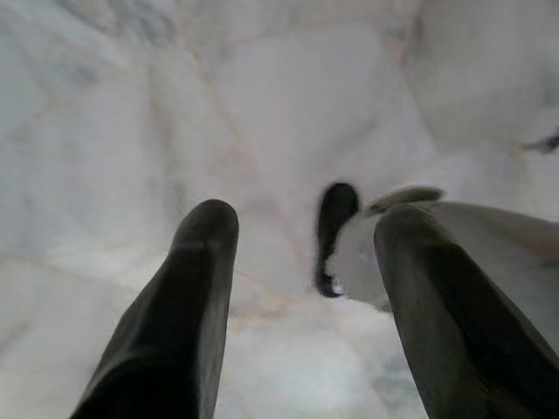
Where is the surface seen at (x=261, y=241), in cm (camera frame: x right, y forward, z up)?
(-3.6, 63.3, -6.0)

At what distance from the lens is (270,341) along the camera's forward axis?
0.647 meters

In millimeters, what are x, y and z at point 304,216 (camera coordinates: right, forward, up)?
(40, 627, -15)

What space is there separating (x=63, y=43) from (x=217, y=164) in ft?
1.114

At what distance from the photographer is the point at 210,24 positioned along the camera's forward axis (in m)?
0.602

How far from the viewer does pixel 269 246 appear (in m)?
0.633

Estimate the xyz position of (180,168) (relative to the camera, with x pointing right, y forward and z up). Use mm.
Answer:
(-178, 626, 70)

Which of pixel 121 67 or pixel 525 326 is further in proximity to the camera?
pixel 121 67

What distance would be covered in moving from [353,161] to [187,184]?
0.294 m

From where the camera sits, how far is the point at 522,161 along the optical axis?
61.4 cm

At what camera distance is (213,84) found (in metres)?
0.611

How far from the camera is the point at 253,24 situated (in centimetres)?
60.0

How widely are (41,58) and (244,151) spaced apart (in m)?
0.390

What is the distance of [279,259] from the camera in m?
0.634

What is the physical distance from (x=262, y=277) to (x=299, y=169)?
0.202m

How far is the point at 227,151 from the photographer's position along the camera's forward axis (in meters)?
0.621

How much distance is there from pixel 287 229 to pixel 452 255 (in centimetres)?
55.8

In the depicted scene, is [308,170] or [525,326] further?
[308,170]

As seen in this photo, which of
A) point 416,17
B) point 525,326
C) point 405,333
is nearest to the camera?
point 525,326

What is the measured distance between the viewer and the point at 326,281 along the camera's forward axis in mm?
629

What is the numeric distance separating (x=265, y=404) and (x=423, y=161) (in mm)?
526

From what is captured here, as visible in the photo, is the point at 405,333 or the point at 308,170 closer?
the point at 405,333

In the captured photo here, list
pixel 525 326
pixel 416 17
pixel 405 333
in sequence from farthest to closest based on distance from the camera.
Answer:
pixel 416 17 > pixel 405 333 > pixel 525 326
